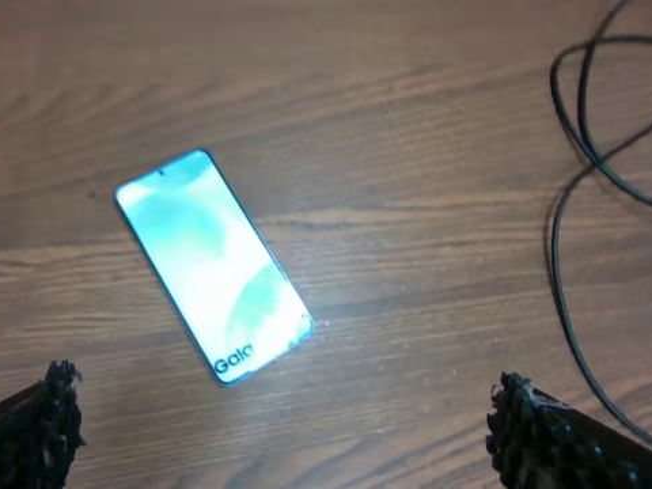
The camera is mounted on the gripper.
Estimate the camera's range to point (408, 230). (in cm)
Looks like 34.7 cm.
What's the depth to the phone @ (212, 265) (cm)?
Approximately 30.0 cm.
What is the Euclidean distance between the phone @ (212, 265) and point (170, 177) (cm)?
Best guess: 7.2 cm.
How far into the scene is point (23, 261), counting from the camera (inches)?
Around 11.1 in.
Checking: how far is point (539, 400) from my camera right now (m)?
Its depth is about 0.085 m.
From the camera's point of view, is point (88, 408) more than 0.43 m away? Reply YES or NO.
NO
